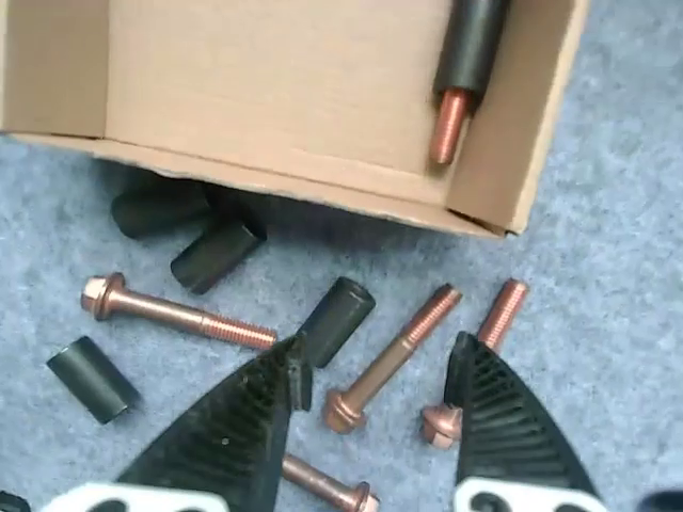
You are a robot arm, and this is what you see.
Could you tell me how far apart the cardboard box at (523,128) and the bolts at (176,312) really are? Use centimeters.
14.0
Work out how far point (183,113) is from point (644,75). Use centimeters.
16.7
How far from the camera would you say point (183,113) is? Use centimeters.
17.8
